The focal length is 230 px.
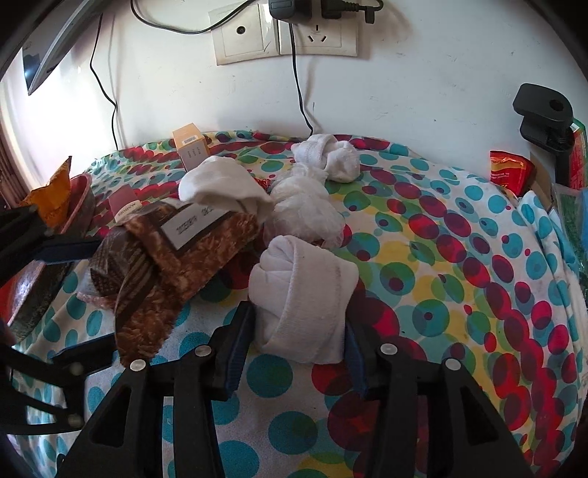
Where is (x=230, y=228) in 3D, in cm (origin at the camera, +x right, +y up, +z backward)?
(-3.5, 1.2, -12.3)

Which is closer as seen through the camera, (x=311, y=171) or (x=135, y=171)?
(x=311, y=171)

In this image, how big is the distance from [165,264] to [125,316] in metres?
0.031

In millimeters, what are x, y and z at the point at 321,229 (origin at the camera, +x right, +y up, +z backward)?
(18, 13, -139)

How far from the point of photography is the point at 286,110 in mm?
241

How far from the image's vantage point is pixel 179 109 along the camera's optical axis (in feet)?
0.867

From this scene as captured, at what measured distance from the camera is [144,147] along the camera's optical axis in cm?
30.3

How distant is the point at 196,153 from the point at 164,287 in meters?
0.153

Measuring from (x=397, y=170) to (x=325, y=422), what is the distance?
232mm

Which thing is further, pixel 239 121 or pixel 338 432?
pixel 239 121

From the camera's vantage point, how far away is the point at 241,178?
14.3 centimetres

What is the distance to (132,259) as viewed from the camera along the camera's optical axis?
3.22 inches

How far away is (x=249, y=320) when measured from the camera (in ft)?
0.324

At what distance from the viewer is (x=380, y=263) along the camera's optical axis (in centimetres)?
14.4

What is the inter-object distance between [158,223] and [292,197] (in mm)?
83

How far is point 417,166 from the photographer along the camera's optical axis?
218mm

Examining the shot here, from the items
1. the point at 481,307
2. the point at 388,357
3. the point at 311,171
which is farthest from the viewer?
the point at 311,171

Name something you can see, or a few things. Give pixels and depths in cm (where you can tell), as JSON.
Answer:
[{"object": "orange packet", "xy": [51, 194]}, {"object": "polka-dot cloth", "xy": [459, 294], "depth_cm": 12.1}, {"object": "brown snack bag", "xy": [176, 257], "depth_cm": 9.6}, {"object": "rolled white sock", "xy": [303, 301], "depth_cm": 9.0}, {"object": "red tray", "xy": [40, 272]}]
